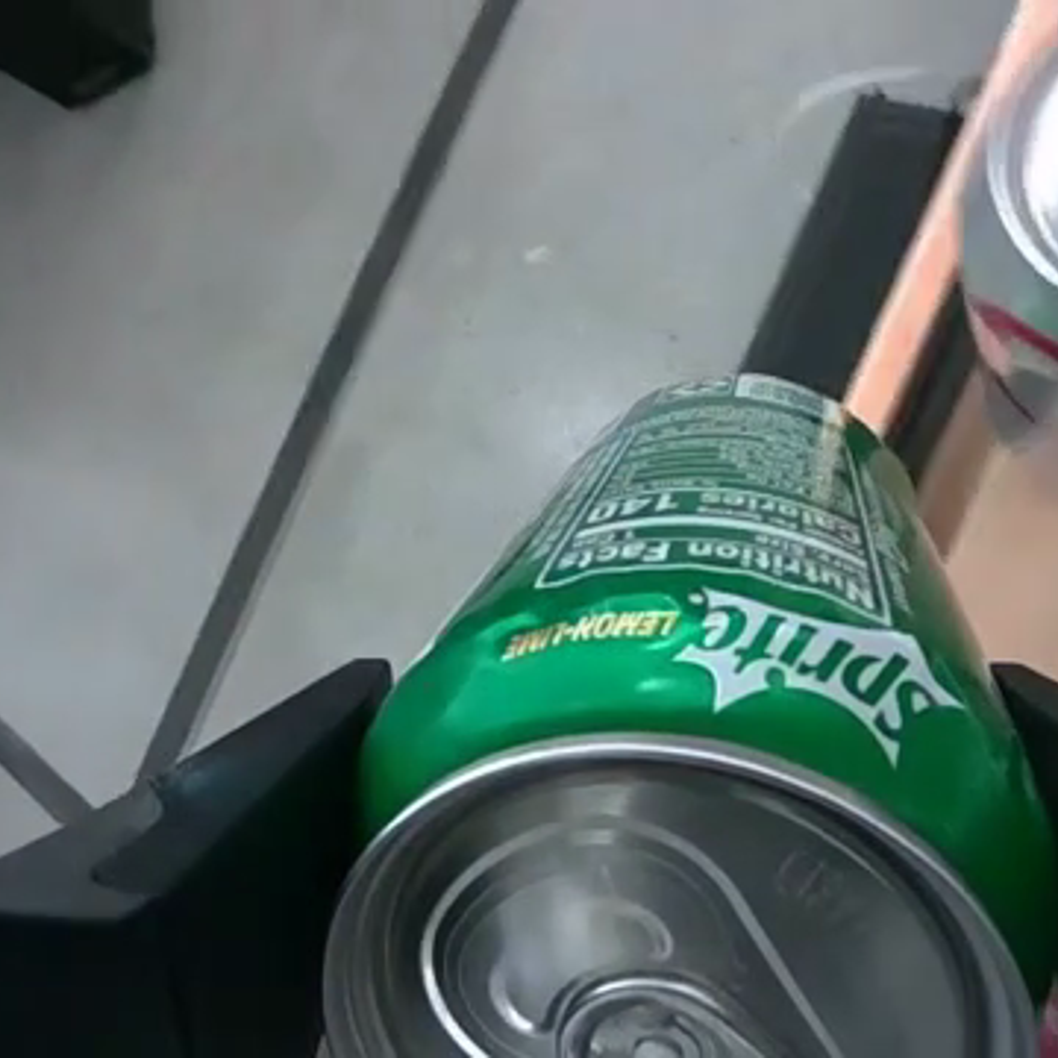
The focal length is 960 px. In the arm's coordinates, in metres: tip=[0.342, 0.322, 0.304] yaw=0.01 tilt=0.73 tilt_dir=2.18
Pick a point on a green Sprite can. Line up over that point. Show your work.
Green Sprite can: pixel (736, 706)
Spot straight below the gripper: (684, 703)
Offset right in the picture ~ 0.019 m
Offset up in the picture ~ -0.002 m
Picture right, in the arm's axes = (cos(yaw), sin(yaw)) = (cos(0.01), sin(0.01)) = (1.000, 0.010)
Picture up, in the arm's axes = (-sin(yaw), cos(yaw)) = (-0.010, 1.000)
Move = offset right * picture right + offset up * picture up = 0.019 * (1.000, 0.010) + (-0.002) * (-0.010, 1.000) = (0.019, -0.002) m
Target = tip + move = (0.342, 0.322) + (0.019, -0.002) = (0.361, 0.320) m
Distance to move = sqrt(0.019**2 + (-0.002)**2) = 0.019 m
Lined up before moving (within 0.02 m)? 0.019 < 0.02, so yes
